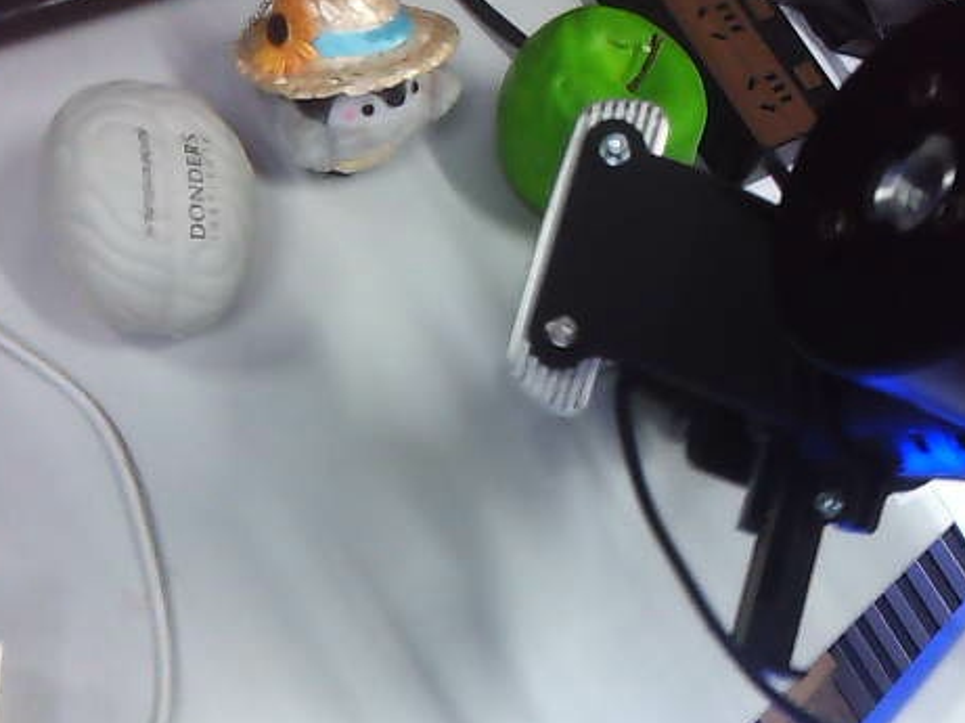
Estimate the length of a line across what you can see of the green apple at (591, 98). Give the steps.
Actual size ≈ 7.9 cm
Edges: (499, 128), (693, 67)
Size in pixels = √((693 - 499)² + (128 - 67)²) = 203 px
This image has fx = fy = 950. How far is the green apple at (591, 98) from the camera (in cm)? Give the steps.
Distance from the camera = focal length × actual size / size in pixels = 950 × 7.9 / 203 = 37.0 cm
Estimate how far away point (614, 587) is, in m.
0.350
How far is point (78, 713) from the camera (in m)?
0.251
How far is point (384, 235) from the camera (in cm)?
35.5
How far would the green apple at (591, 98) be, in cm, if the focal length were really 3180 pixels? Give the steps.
Distance from the camera = focal length × actual size / size in pixels = 3180 × 7.9 / 203 = 123.8 cm
